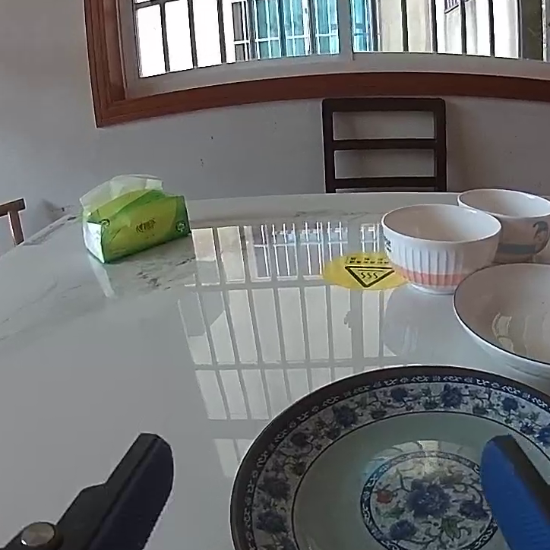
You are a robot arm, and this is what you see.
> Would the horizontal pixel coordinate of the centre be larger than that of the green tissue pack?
yes
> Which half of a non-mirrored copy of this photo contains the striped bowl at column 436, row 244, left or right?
right
